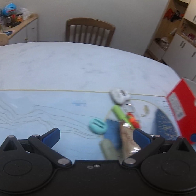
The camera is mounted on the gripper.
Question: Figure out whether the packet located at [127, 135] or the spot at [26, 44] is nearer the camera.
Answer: The packet located at [127, 135], by the look of it.

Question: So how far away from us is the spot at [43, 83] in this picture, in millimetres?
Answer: Looks like 288 millimetres.

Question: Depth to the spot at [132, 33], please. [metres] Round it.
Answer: 1.08 metres from the camera.

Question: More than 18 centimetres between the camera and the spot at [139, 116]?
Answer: yes

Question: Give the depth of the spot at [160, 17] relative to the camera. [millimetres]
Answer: Maybe 904 millimetres.

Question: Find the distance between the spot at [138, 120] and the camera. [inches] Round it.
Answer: That's 11 inches.

